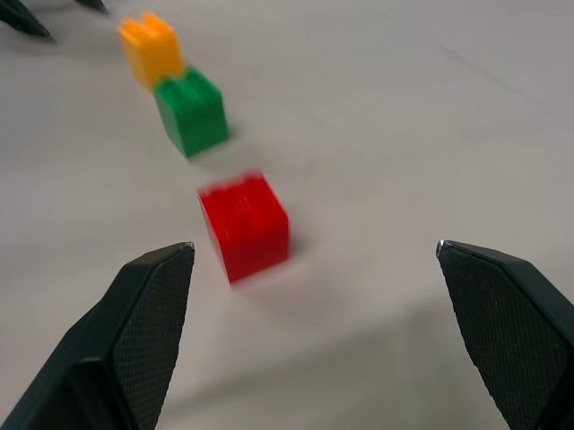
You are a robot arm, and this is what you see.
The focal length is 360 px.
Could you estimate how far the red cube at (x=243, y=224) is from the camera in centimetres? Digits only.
15.1

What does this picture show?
Three small blocks, one red, one green and one yellow-orange, sit on a pale surface in front of two dark gripper fingers.

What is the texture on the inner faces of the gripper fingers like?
They have a fine, mesh-like texture.

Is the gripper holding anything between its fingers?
No, nothing.

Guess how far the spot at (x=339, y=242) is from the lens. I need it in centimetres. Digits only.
19.0

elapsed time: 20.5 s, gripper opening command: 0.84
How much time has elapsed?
The elapsed time is 20.5 s.

